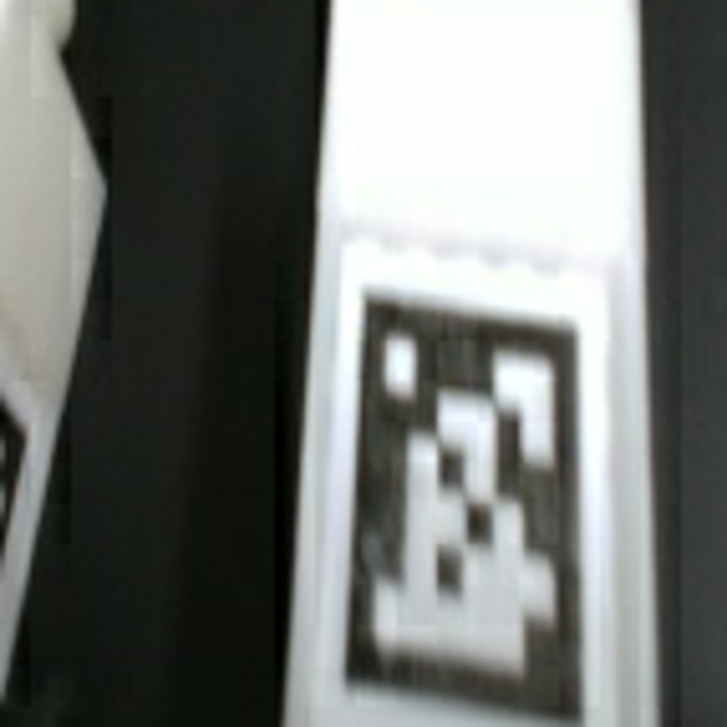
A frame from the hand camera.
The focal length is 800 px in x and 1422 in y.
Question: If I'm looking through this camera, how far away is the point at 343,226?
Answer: Roughly 3 inches

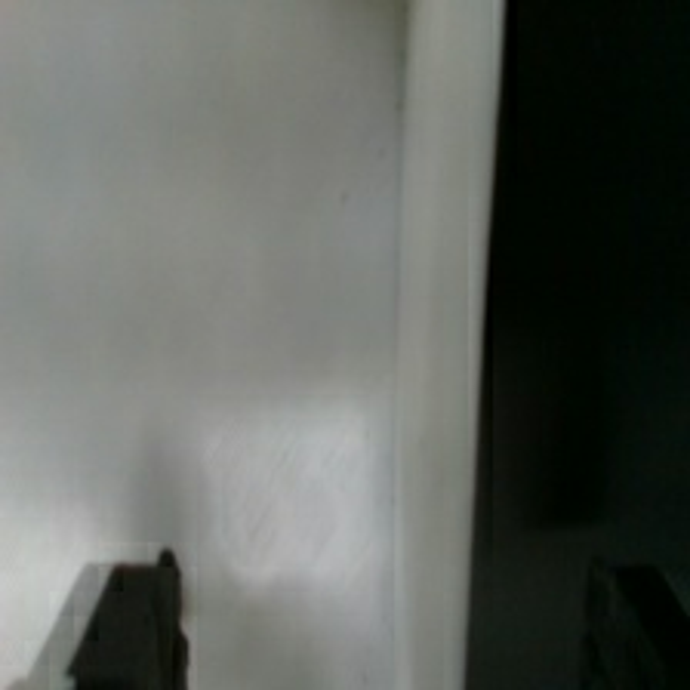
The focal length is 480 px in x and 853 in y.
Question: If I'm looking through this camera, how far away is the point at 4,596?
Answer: Roughly 4 inches

